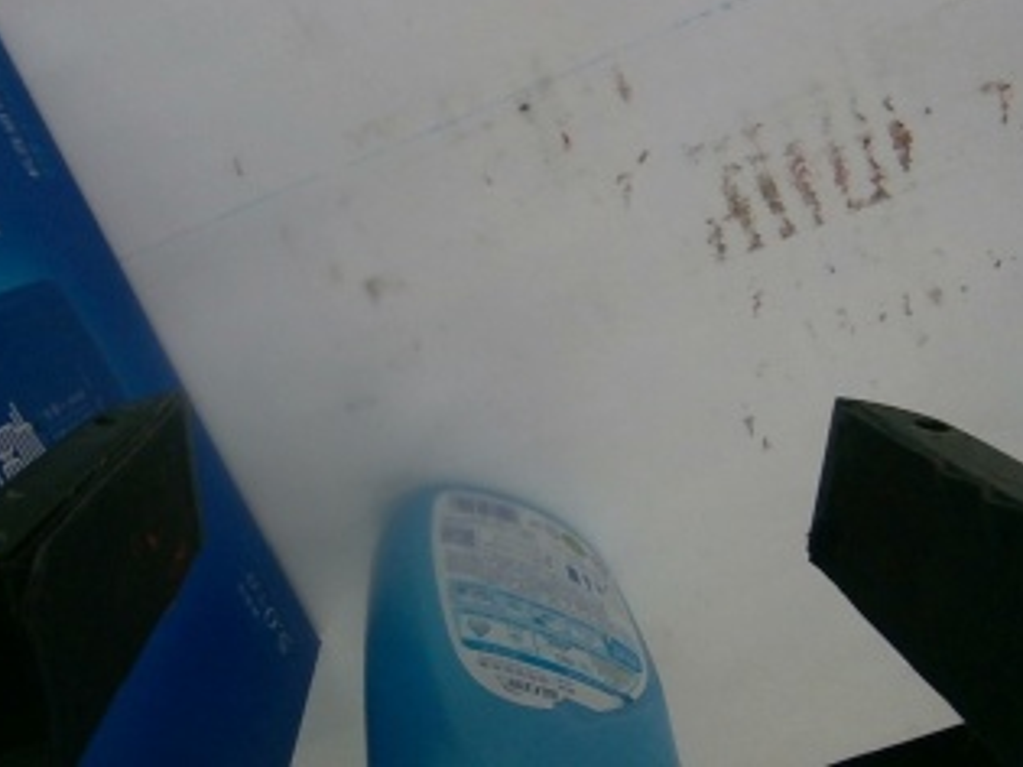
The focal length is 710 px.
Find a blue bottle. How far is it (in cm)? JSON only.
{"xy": [511, 674], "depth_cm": 16.6}
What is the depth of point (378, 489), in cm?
26.1
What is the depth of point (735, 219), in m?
0.238
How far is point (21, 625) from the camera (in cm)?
6.0
